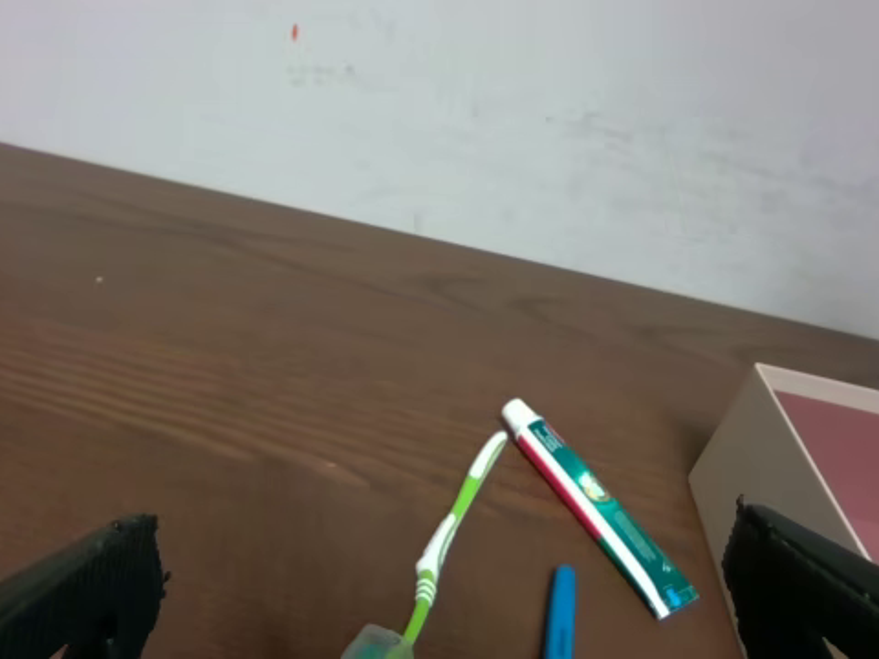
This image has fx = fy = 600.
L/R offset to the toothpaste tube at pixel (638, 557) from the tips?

Roughly 0.104 m right for the toothpaste tube at pixel (638, 557).

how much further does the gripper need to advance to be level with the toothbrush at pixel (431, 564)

0.130 m from the fingertips.

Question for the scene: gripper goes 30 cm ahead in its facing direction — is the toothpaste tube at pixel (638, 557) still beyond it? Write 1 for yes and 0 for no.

0

